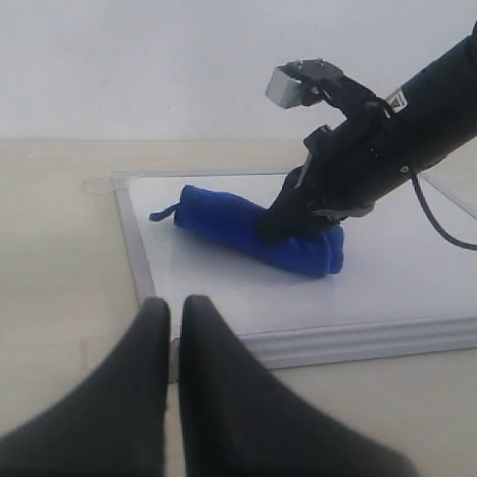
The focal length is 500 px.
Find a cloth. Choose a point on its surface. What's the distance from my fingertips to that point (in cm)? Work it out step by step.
Where the fingertips would meet: pixel (184, 356), depth ≈ 12.0 cm
Cloth: pixel (251, 229), depth ≈ 44.3 cm
Forward = object depth - fingertip depth = 44.3 - 12.0 = 32.3 cm
Right of the fingertips ≈ 6.4 cm
Down from the fingertips ≈ -2.6 cm
Straight-line distance = sqrt(forward^2 + right^2 + down^2) = sqrt(32.3^2 + 6.4^2 + (-2.6)^2) = 33.0 cm
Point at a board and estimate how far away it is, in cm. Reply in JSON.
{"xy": [394, 287], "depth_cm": 43.7}
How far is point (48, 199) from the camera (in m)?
0.539
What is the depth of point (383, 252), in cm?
48.4
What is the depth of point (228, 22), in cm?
62.5
